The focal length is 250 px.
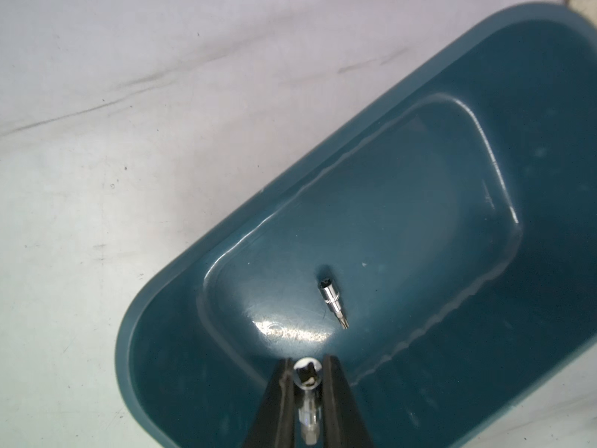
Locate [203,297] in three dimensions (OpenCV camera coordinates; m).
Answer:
(-0.062, 0.045, 0.162)

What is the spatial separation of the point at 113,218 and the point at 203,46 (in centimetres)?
10.5

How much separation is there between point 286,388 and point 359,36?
0.537 ft

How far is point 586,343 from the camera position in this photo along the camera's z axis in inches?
5.24

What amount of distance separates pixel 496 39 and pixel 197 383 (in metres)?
0.203

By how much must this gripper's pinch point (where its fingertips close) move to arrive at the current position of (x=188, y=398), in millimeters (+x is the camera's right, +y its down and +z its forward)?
(-56, 35, 34)

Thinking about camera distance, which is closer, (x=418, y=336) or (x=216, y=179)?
(x=216, y=179)

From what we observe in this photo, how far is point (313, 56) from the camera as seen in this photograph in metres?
0.141

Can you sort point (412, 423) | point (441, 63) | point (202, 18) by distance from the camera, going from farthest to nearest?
1. point (412, 423)
2. point (202, 18)
3. point (441, 63)

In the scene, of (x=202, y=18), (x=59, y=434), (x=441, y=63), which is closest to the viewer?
(x=441, y=63)

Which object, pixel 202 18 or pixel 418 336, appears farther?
pixel 418 336

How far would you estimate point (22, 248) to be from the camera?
0.143 m

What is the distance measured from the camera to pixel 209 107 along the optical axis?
0.461 ft

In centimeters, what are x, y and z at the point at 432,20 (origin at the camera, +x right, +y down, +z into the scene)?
(7.7, -10.9, 14.4)

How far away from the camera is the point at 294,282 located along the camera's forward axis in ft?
0.556

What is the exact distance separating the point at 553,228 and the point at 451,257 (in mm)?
58

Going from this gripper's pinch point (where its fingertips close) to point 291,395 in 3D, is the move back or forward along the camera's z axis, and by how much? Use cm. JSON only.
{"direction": "back", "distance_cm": 2.0}

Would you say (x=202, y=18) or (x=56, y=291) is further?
(x=56, y=291)

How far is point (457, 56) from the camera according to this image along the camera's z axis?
0.086 metres

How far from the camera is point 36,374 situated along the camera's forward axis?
0.161m

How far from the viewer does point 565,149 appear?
0.131 m

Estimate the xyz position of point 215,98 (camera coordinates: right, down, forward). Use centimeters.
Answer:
(-4.7, -6.6, 14.0)

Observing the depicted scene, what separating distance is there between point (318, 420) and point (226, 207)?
4.46 inches

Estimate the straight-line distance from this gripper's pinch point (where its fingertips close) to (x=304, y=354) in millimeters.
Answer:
98

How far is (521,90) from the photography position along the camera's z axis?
12.8 cm

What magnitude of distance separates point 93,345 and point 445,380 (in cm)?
22.6

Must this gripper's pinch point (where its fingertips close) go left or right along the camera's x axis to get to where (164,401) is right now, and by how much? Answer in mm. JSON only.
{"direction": "left", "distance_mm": 62}
